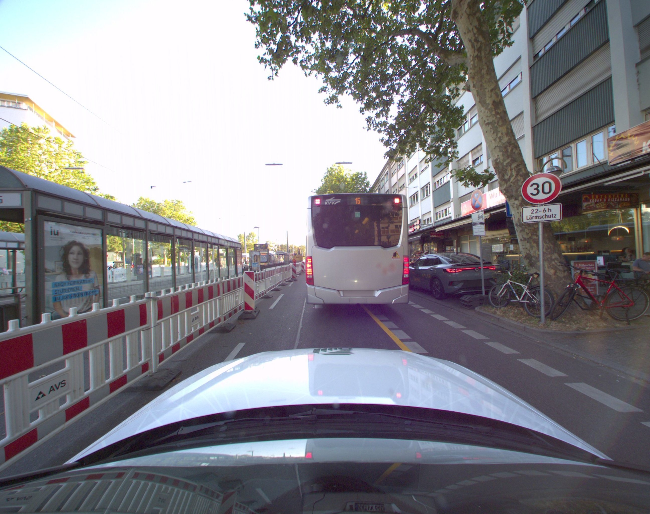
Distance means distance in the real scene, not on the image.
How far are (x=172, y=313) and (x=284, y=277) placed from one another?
438 inches

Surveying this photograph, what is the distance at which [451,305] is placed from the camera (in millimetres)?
7347

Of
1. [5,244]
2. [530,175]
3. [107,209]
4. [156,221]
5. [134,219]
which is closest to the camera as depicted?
[530,175]

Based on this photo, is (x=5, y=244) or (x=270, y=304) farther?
(x=5, y=244)

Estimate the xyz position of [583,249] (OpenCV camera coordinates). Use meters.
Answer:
(14.13, -0.35, 13.54)

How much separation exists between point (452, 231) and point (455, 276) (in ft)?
43.8

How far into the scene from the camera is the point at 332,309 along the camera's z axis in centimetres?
576

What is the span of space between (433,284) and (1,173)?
1047 centimetres

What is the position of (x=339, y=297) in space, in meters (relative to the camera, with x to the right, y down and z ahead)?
(0.23, 0.99, 5.80)

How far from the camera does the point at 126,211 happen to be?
20.4 feet

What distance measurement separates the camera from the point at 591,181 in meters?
7.31

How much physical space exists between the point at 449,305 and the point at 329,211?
4699mm

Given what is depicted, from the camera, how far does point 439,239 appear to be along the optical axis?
21.8m

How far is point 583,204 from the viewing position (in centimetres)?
788

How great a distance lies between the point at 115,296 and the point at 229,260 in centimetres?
1156

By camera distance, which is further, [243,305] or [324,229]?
[243,305]

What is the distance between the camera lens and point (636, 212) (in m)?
7.96

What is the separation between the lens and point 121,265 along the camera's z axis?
258cm

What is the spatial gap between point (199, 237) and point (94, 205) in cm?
504

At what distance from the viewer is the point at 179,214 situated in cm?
5685

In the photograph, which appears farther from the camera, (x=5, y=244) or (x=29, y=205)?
(x=5, y=244)

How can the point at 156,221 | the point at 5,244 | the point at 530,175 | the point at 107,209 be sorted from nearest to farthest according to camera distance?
the point at 530,175
the point at 107,209
the point at 156,221
the point at 5,244

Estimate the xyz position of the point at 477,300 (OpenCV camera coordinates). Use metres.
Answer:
(4.15, 1.25, 6.84)
